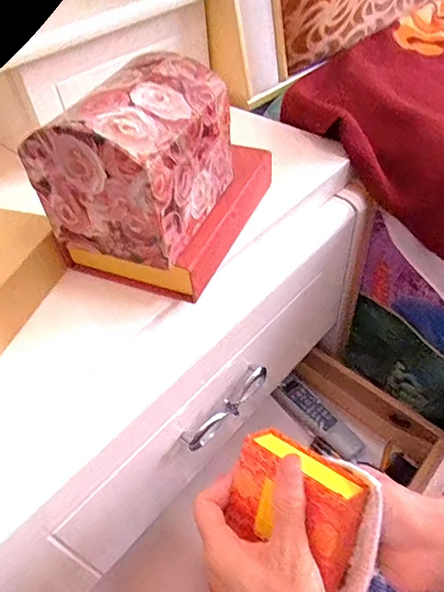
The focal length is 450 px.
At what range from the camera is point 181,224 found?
0.31m

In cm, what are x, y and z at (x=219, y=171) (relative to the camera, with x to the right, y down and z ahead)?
(-0.2, -10.0, 35.5)

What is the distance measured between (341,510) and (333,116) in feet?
1.28

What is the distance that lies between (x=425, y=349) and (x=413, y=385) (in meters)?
0.07

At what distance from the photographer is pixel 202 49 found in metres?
0.55

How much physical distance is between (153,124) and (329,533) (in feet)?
0.87

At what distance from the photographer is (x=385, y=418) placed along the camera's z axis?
62.6 cm

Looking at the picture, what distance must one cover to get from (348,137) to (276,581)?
0.42 meters

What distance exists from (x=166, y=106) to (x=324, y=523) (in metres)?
0.27

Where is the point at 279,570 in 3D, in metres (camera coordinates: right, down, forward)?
(0.032, 0.154, 0.251)

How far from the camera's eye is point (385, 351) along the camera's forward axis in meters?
0.65

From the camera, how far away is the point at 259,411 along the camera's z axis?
69.8 centimetres

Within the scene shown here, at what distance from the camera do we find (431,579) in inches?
10.05

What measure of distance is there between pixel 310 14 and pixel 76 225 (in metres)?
0.45

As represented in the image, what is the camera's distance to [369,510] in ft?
0.88

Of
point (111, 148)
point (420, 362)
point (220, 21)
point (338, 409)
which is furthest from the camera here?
point (338, 409)

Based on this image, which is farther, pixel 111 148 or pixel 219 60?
pixel 219 60

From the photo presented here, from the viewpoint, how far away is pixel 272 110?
1.957ft

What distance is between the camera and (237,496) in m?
0.30

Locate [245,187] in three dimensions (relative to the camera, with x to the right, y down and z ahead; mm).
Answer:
(20, -92, 377)

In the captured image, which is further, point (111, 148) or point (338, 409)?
point (338, 409)

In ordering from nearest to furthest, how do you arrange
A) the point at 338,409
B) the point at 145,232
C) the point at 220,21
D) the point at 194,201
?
the point at 145,232 → the point at 194,201 → the point at 220,21 → the point at 338,409
